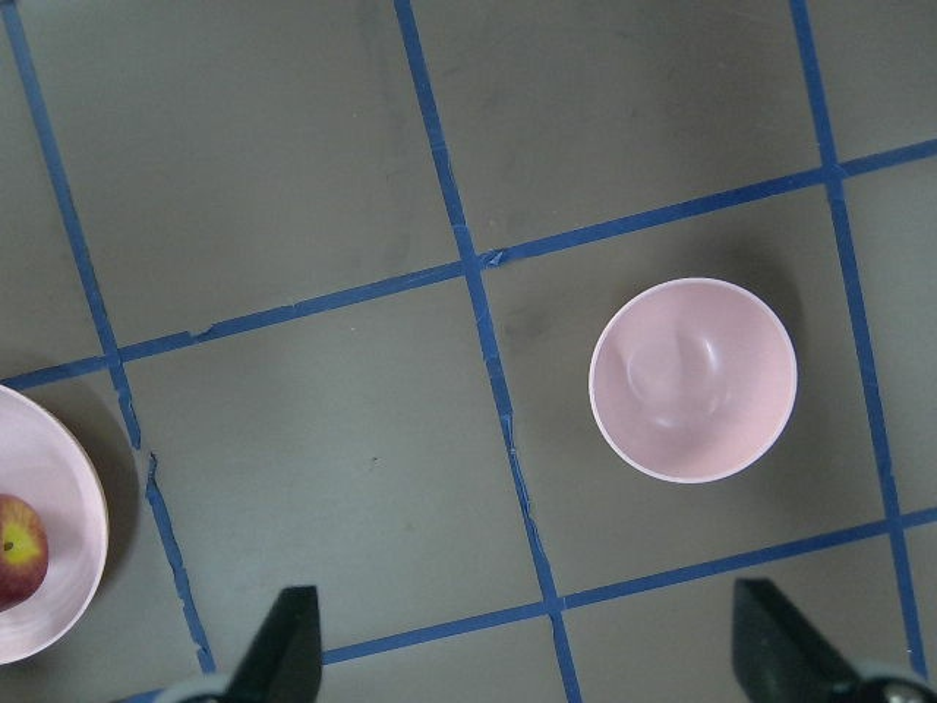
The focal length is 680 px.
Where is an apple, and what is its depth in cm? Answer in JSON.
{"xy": [24, 545], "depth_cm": 42.2}
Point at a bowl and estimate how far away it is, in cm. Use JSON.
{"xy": [694, 362], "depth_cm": 43.6}
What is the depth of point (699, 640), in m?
0.465
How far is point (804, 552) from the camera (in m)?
0.457
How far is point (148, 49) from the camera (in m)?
0.420
